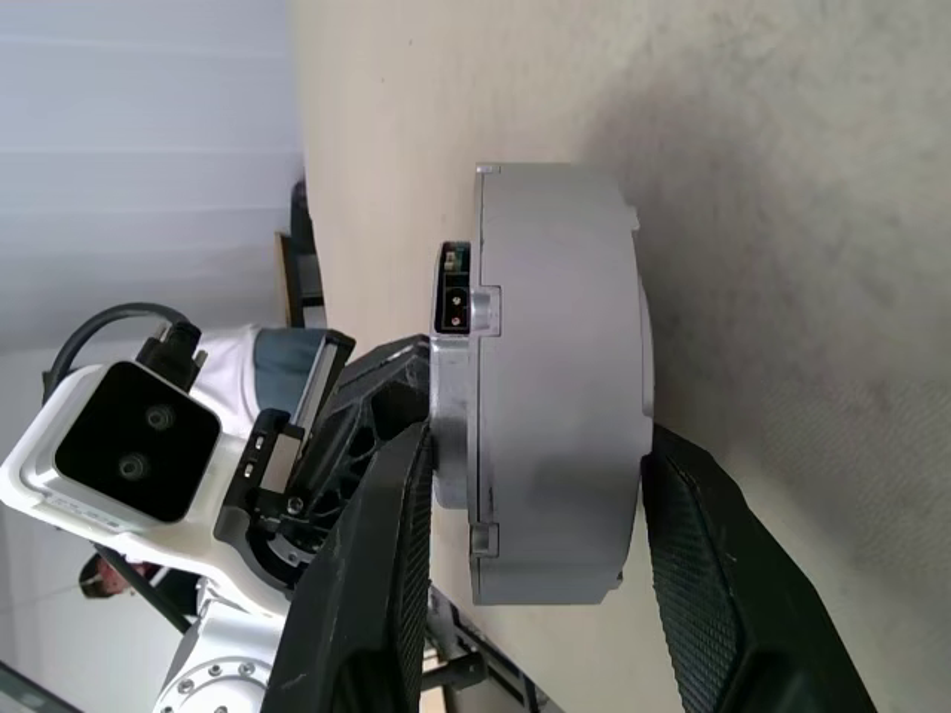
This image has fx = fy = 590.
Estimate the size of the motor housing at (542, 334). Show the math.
Actual span ≈ 7.4 cm
Opposite edges: (542, 164), (542, 603)
Apparent span = 603 - 164 = 439 px
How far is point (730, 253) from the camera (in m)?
0.106
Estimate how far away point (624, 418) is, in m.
0.080
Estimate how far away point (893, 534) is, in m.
0.085
